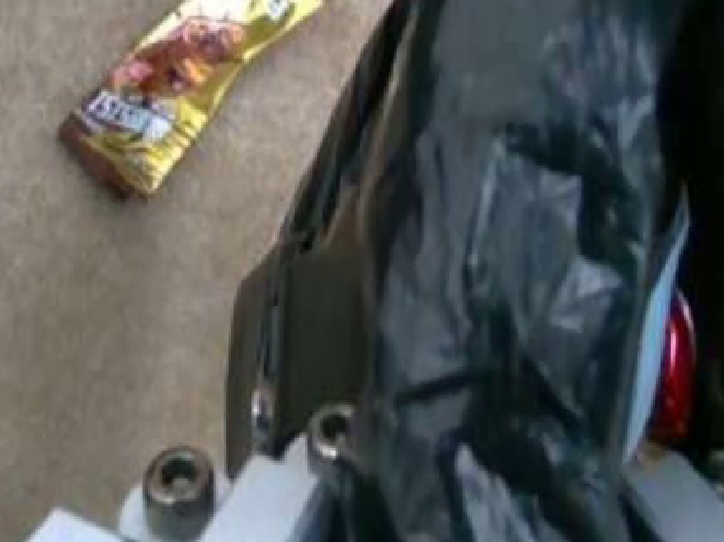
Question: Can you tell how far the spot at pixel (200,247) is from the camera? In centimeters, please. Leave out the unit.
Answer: 53.0

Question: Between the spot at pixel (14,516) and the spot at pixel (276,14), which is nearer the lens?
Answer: spot at pixel (14,516)

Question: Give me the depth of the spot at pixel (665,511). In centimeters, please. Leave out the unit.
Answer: 8.6

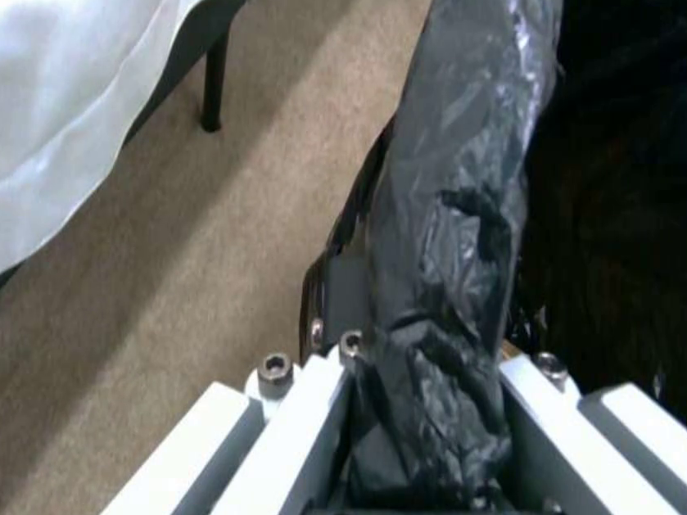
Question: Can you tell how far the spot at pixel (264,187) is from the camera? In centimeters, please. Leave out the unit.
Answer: 58.3

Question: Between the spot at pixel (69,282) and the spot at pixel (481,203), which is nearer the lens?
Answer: spot at pixel (481,203)

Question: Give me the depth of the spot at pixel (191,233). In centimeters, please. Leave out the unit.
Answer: 52.3

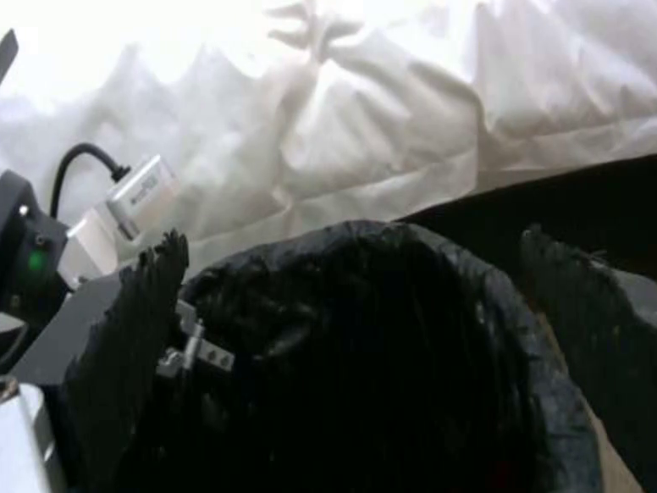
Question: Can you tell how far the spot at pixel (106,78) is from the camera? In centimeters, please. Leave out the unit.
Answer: 38.4

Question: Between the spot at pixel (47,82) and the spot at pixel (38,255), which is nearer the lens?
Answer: spot at pixel (38,255)

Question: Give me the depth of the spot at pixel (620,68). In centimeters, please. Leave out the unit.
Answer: 47.8

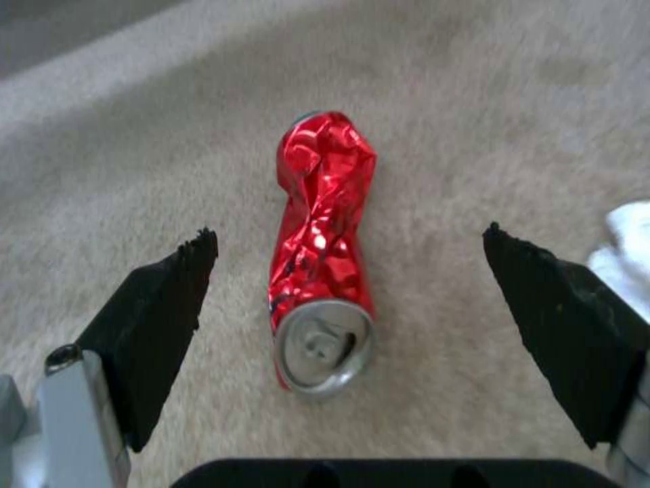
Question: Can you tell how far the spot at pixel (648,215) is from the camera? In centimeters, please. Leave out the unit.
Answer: 18.1

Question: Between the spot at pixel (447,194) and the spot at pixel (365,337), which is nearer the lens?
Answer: spot at pixel (365,337)

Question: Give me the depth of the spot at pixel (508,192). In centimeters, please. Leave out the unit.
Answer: 21.2

